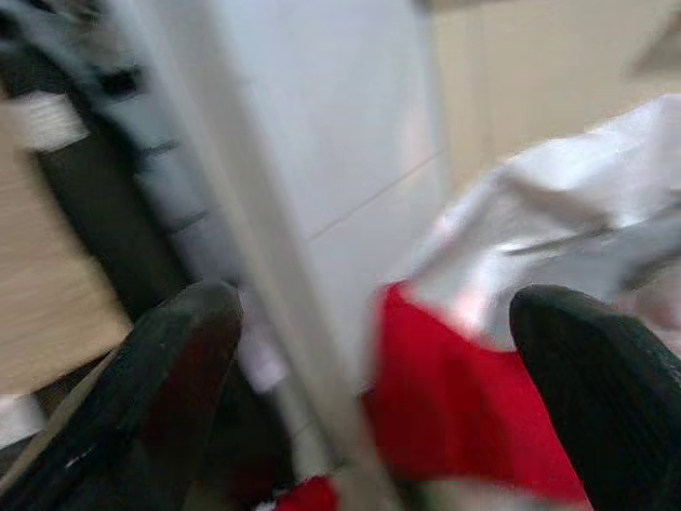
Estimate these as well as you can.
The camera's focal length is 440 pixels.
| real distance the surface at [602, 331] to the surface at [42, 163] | 515 millimetres |
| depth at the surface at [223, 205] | 543 millimetres |
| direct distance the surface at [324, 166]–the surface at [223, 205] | 170 millimetres |
